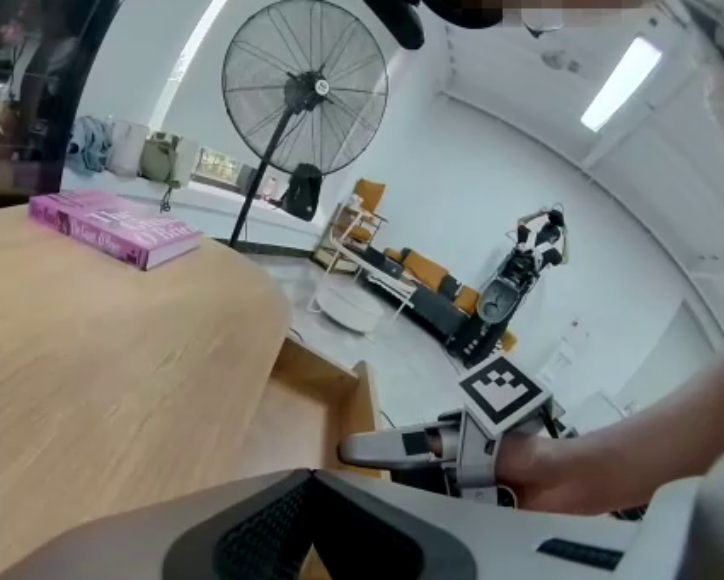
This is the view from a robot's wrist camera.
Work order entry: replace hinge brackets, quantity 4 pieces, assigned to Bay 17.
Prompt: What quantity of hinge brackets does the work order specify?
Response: 4 pieces

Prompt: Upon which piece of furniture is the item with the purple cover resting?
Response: The item with the purple cover is resting on the wooden table.

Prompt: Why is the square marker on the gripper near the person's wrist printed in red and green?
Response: The square marker is not red and green; it is printed in black and white.

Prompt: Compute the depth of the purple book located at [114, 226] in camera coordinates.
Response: 25 cm

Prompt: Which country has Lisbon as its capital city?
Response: Lisbon is the capital city of Portugal.

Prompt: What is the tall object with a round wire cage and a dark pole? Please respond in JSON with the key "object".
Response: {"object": "fan"}

